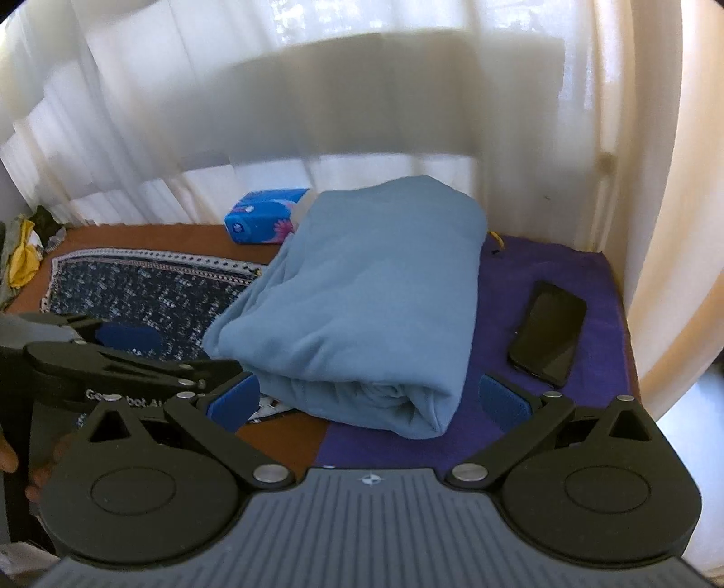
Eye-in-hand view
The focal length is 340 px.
As far as I can tell, point 480,68 is 30.7 cm from the camera.
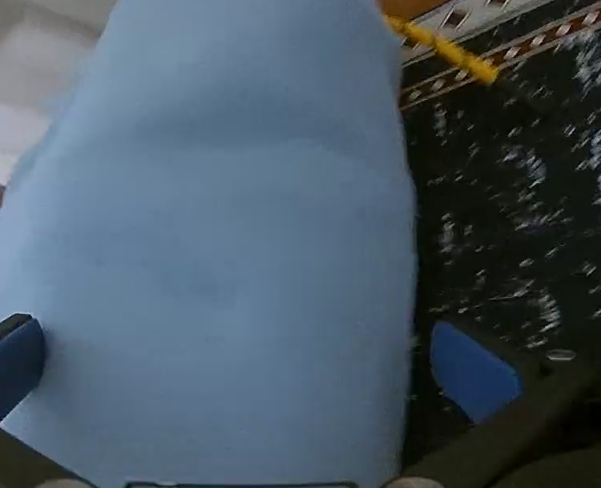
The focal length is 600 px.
As far as I can tell, point 448,3 is 23.2 cm from the camera.
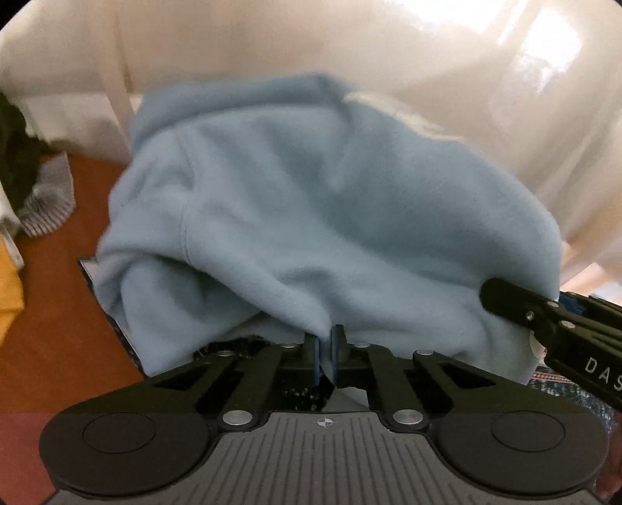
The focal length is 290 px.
As far as I can tell, point 89,384 is 17.1 cm from the camera.
